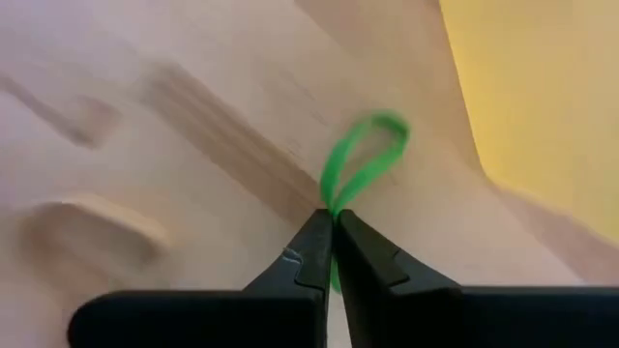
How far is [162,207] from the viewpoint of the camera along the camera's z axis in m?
0.12

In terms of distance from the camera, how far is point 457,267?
0.445ft

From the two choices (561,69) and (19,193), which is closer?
(19,193)

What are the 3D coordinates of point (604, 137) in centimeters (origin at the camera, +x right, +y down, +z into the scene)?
(13.0, -1.5, 13.7)

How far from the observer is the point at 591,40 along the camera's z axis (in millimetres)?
131

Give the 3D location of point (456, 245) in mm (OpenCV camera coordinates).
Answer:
(64, 32, 134)

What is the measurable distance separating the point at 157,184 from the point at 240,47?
59 millimetres

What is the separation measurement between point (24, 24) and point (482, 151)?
0.17 m

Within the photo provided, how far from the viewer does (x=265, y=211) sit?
0.400ft

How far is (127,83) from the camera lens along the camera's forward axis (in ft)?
0.36

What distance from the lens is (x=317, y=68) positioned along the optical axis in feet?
0.39

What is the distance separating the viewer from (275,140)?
11.9 cm

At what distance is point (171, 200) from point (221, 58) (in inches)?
2.19

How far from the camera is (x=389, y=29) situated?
0.12 meters

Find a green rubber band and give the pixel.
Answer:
(366, 159)

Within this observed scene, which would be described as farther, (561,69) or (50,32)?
(561,69)

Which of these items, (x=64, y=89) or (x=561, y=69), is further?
(x=561, y=69)
